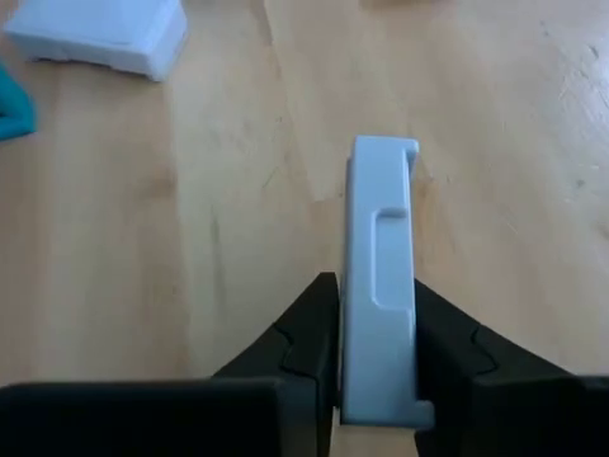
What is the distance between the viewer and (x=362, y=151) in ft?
0.345

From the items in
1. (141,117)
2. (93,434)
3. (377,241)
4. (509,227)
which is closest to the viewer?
(93,434)

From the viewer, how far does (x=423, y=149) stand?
0.509 feet

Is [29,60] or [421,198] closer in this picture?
[421,198]

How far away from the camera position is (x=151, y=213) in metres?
0.148

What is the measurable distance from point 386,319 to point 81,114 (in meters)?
0.147

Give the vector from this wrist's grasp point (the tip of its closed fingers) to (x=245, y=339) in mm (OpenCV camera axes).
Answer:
(-36, 15, 19)

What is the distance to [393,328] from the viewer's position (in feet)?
0.283

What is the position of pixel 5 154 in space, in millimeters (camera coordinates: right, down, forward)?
(-111, -28, 162)

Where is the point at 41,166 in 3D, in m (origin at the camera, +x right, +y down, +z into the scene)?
(-0.096, -0.023, 0.158)

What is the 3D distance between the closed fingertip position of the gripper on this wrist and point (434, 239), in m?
0.043

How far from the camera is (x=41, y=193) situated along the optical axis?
153mm

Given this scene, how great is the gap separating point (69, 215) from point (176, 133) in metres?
0.047

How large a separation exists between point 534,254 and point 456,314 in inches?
2.95

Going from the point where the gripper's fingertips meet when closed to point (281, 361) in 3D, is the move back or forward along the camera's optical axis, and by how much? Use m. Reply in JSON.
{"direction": "back", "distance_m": 0.044}

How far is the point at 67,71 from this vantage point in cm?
17.9

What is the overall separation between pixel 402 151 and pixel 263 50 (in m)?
0.105

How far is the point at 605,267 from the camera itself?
0.432 ft

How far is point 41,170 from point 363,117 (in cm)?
12.2

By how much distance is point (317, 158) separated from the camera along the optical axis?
155 millimetres

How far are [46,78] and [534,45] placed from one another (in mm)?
210

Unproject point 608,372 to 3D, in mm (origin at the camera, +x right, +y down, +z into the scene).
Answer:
(90, 43, 117)

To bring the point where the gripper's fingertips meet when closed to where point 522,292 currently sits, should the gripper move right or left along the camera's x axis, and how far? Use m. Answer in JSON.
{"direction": "right", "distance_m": 0.053}

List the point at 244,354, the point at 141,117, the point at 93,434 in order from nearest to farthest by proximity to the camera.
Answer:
1. the point at 93,434
2. the point at 244,354
3. the point at 141,117

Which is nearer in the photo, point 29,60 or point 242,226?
point 242,226

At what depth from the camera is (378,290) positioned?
0.091m
